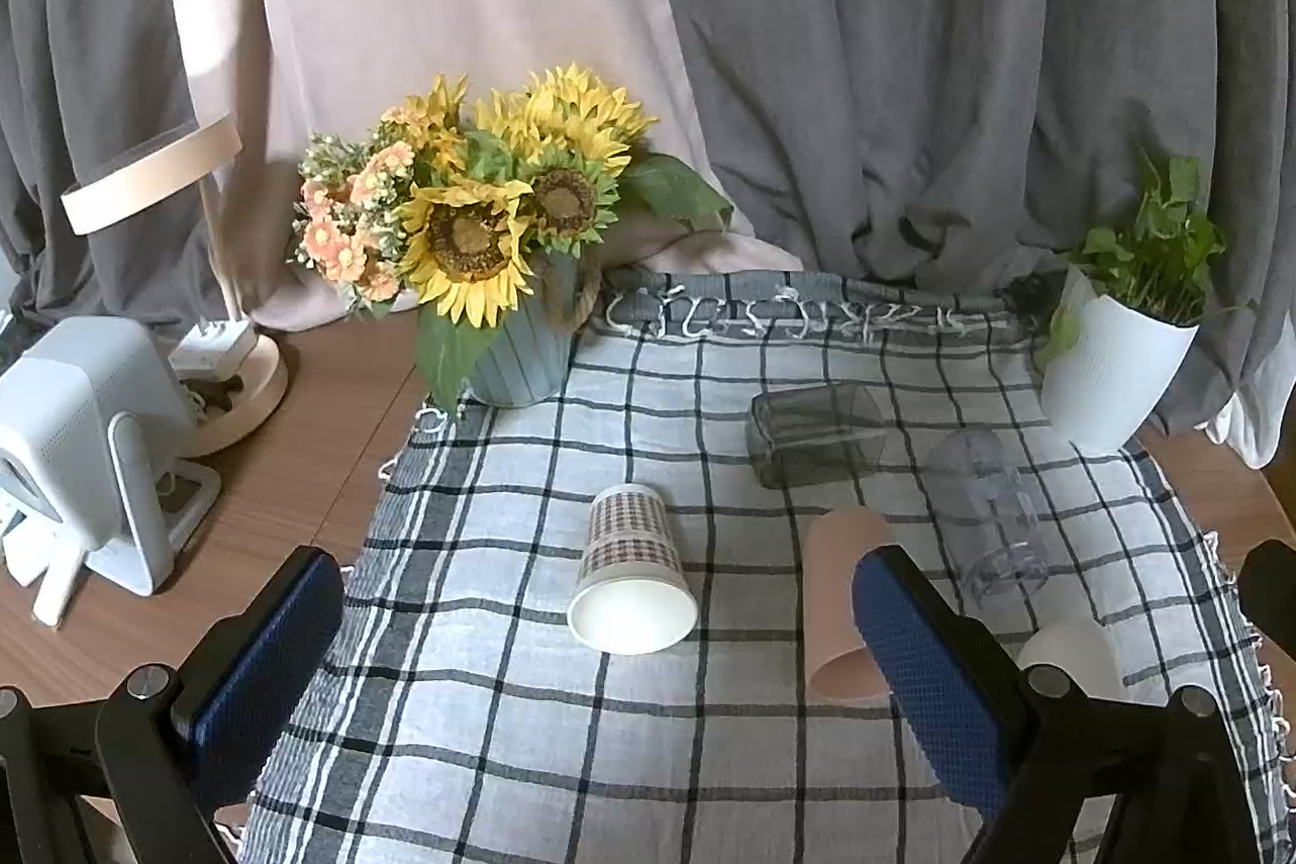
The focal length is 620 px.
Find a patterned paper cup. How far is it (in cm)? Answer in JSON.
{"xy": [630, 568], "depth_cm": 32.6}
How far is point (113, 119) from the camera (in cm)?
51.6
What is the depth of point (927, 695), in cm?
7.4
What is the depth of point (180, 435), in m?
0.42
